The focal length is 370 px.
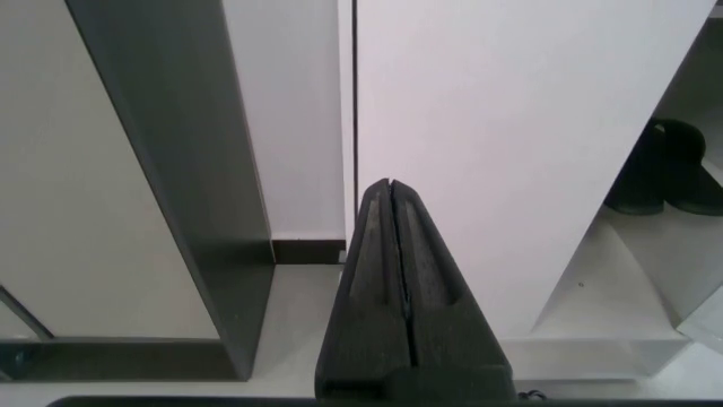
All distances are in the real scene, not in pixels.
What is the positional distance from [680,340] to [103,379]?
0.82m

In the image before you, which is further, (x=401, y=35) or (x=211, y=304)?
(x=211, y=304)

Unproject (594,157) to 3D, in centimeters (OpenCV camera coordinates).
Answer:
(18.6, -4.2, 29.9)

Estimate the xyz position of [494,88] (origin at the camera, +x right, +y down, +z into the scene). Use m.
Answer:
(0.091, -0.083, 0.257)

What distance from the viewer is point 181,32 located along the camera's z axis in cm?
34.9

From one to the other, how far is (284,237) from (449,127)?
19.40 inches

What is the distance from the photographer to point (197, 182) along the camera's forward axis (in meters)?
0.39

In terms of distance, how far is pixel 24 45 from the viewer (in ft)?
0.79

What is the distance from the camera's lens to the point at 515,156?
0.29 metres

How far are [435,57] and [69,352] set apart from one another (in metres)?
0.68

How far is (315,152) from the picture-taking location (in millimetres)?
584

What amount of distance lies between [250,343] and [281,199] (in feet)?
0.78

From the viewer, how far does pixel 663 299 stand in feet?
1.70

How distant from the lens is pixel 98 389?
57.9 centimetres

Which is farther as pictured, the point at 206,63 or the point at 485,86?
the point at 206,63

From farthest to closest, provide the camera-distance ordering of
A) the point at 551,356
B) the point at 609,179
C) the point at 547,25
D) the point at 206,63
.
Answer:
the point at 551,356 → the point at 206,63 → the point at 609,179 → the point at 547,25

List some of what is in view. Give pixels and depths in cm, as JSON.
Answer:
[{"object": "shut door", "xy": [508, 136], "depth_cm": 28.3}]

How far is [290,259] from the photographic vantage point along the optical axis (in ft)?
2.43
